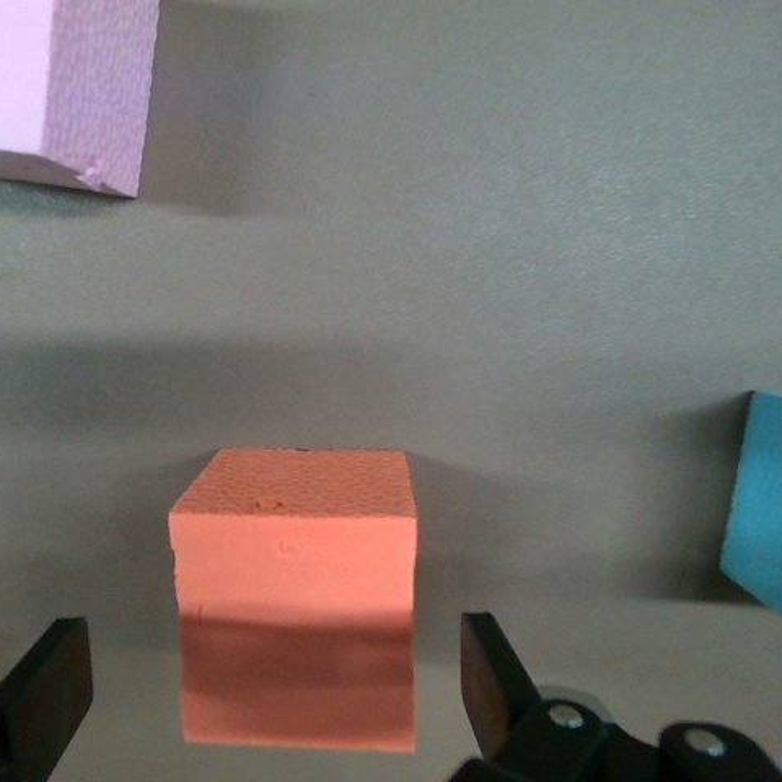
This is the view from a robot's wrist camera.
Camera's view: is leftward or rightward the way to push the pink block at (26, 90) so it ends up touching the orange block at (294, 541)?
rightward
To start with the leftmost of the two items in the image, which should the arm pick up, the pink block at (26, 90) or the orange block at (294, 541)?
the pink block
